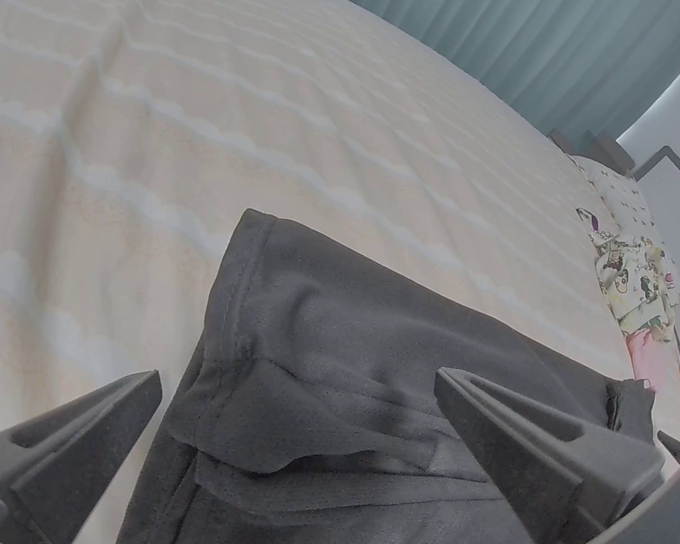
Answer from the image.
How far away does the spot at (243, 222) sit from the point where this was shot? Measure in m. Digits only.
0.12
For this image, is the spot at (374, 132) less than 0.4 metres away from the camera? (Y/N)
Y.
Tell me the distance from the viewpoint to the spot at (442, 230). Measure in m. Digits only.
0.24
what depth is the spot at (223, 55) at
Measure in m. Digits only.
0.22
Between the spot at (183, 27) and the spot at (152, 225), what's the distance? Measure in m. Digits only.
0.28
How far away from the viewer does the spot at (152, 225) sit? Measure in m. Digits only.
0.12
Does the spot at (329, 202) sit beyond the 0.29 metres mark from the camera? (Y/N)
N.
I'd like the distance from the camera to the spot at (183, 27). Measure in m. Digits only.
0.22
